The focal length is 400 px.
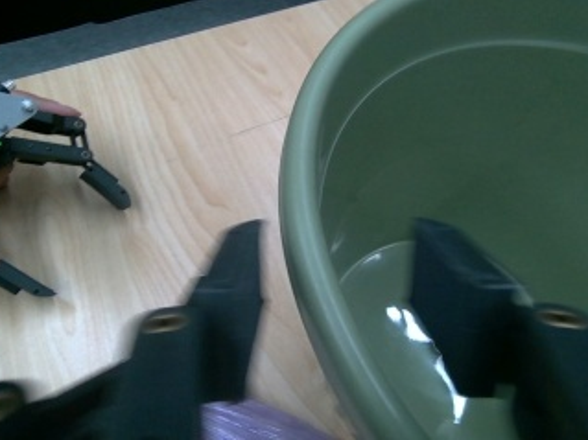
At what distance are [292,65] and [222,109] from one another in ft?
0.308

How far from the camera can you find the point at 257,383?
0.260 metres

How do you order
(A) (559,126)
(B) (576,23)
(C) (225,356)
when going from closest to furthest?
(C) (225,356) → (B) (576,23) → (A) (559,126)

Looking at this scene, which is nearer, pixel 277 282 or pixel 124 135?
pixel 277 282

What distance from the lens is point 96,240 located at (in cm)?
30.7

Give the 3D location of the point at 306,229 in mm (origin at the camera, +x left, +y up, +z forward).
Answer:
(-3, -2, 85)

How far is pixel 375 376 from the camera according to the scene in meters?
0.068

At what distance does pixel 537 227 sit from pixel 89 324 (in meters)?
0.289

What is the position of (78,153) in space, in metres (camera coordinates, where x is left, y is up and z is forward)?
(0.153, 0.047, 0.287)

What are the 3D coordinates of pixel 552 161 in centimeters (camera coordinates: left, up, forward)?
(-13.6, 3.1, 20.6)

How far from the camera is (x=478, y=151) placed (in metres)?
0.212

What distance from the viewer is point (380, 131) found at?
18.4 cm

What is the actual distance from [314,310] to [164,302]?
0.766 feet

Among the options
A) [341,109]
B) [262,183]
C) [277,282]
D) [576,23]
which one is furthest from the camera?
[262,183]

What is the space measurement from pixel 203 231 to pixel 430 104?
195 millimetres

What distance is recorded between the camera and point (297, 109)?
106 mm

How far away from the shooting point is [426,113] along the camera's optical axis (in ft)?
0.629

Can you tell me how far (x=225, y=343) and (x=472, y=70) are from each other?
17.4 centimetres

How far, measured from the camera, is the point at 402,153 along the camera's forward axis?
20.3 cm

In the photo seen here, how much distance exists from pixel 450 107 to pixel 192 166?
8.77 inches

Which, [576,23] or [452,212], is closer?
[576,23]

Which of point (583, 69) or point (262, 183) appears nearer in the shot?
point (583, 69)

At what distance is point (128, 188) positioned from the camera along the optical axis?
13.06 inches
